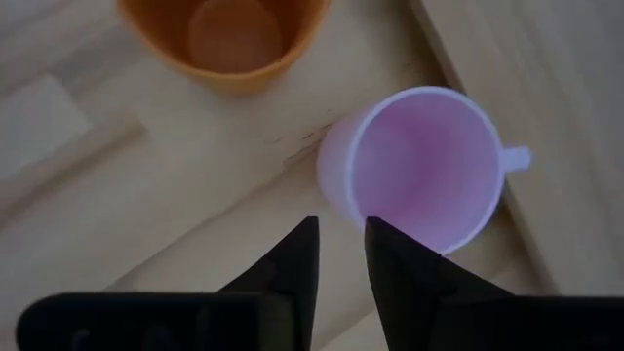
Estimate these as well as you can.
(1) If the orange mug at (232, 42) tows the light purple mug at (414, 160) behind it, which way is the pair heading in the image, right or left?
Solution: Left.
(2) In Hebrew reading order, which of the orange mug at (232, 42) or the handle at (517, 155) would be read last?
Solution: The orange mug.
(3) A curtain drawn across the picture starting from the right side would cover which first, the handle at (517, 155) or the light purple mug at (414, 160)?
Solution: The handle.
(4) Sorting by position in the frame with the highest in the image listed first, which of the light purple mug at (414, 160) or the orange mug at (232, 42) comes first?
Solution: The orange mug.
